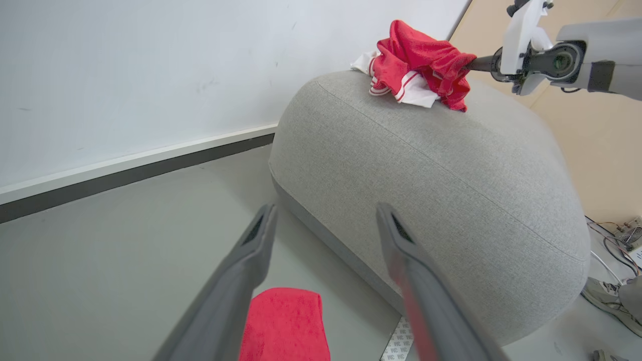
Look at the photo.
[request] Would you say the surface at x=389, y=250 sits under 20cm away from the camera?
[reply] Yes
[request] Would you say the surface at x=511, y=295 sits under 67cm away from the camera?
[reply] Yes
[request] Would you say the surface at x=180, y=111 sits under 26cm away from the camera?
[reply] No
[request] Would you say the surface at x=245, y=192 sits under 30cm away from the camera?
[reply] No
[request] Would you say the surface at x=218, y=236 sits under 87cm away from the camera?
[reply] Yes
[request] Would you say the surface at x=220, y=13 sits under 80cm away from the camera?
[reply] Yes
